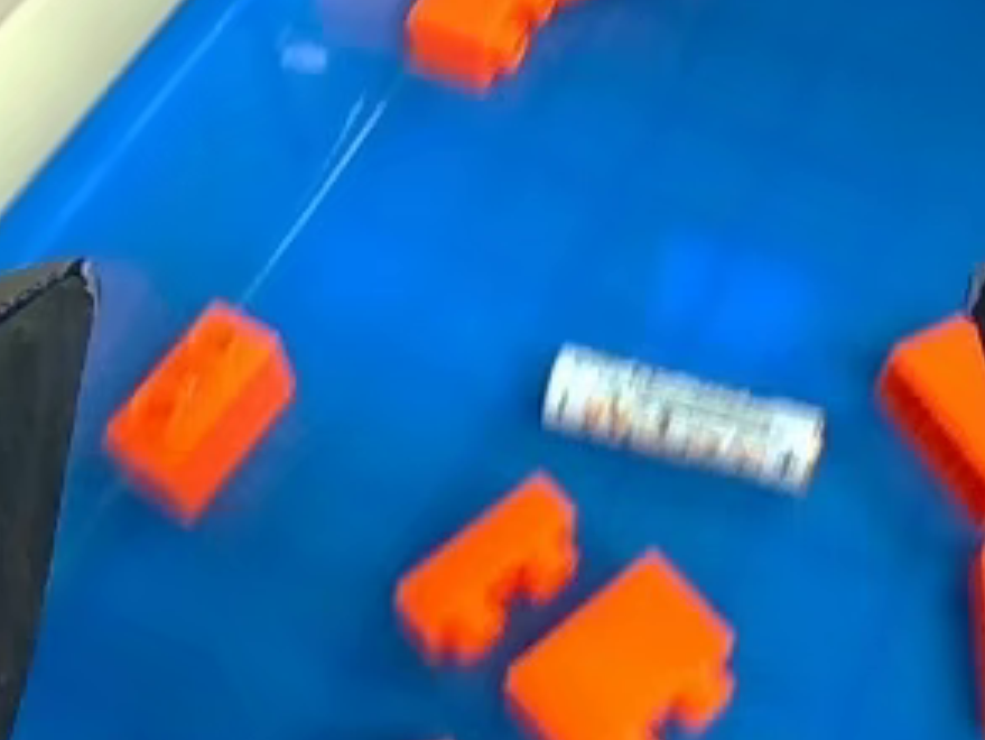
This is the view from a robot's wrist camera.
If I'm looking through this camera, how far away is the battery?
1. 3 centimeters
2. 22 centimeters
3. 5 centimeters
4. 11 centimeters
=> 2
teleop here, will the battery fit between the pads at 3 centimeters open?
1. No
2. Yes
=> 2
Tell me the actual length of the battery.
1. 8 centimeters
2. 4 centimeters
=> 2
